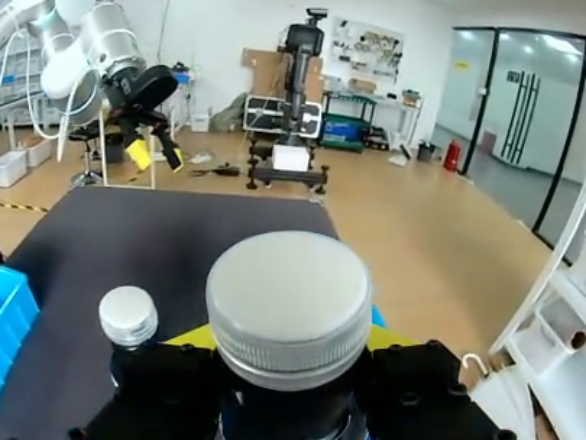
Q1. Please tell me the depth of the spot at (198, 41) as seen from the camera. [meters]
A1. 3.61 m

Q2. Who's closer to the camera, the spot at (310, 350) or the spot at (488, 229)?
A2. the spot at (310, 350)

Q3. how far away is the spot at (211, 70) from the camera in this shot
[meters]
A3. 3.84 m

